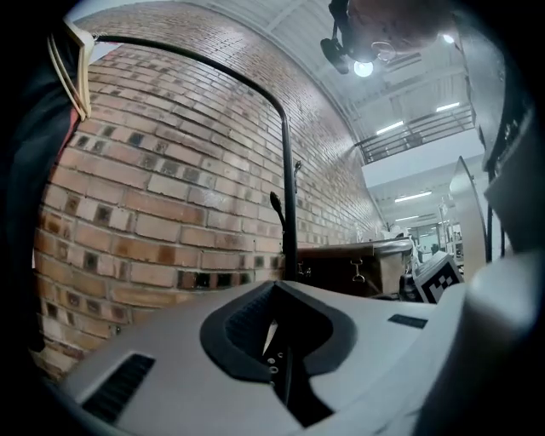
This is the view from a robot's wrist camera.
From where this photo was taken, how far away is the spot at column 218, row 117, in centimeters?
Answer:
It's 44.8 centimeters away.
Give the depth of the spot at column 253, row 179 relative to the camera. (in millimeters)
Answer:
The camera is 519 millimeters from the spot at column 253, row 179.
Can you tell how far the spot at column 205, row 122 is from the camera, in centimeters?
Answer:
Roughly 40.8 centimeters from the viewpoint.
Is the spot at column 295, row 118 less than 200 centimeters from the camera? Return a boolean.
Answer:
True
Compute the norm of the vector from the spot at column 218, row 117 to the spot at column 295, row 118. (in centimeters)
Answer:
approx 75.0 centimeters
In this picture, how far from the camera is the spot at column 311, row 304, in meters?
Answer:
0.069 meters or so.
